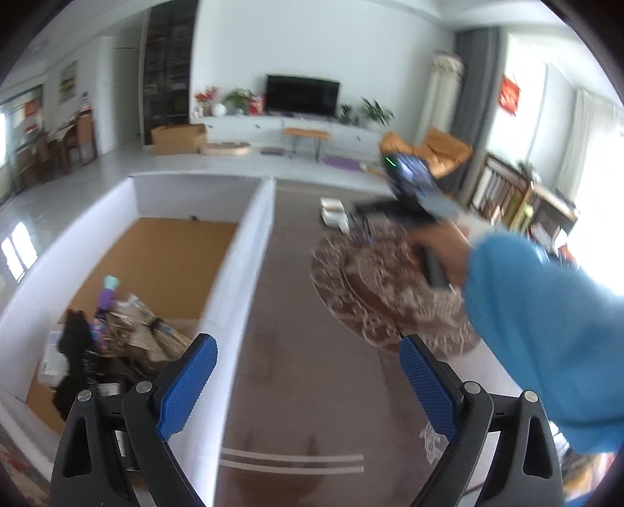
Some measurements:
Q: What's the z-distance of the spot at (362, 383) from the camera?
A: 25.3 cm
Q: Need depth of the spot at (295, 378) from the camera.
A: 25.0 cm
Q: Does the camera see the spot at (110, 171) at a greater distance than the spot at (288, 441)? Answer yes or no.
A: yes
